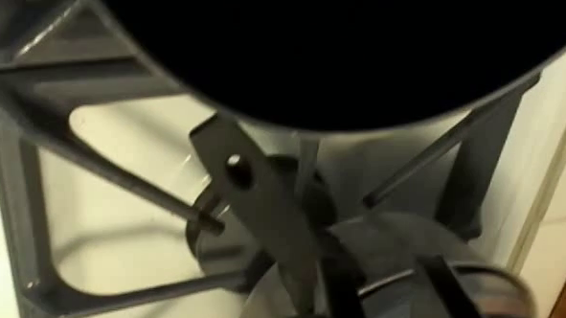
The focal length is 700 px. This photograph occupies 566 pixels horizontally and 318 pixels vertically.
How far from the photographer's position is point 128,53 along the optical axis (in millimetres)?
284

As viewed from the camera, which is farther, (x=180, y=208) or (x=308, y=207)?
(x=308, y=207)

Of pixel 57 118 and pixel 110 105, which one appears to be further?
pixel 110 105

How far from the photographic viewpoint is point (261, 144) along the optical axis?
356 mm

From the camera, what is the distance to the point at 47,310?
32.1 cm

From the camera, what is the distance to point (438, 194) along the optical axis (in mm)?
407

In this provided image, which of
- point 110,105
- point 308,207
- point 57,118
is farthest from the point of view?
point 308,207

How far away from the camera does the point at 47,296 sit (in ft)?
1.065

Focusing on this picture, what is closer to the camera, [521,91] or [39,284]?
[39,284]

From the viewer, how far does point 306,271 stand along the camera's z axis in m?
0.271

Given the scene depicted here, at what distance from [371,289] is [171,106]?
0.119 metres

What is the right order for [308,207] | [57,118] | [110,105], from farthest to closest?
[308,207]
[110,105]
[57,118]

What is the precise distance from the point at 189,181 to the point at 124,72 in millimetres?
73

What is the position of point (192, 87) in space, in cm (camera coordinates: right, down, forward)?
(-2.3, -1.8, 17.7)

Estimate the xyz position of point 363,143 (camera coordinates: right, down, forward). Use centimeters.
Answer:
(4.1, -0.8, 36.3)

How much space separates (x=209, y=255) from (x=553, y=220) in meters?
0.233

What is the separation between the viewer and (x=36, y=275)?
32.1cm

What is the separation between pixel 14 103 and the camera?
0.872 ft

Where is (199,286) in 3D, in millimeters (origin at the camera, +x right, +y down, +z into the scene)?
(-42, 64, 346)

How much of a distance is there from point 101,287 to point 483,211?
22.8 cm

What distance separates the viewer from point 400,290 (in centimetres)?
28.9

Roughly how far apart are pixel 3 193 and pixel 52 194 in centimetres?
2.5

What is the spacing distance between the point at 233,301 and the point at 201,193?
8.8 cm
